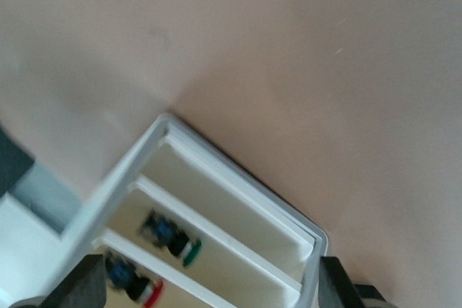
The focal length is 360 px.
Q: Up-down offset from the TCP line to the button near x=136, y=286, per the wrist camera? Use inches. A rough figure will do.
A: Down: 5 inches
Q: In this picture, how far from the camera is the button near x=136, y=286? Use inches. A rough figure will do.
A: 16 inches
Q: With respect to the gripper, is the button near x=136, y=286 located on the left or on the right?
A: Left
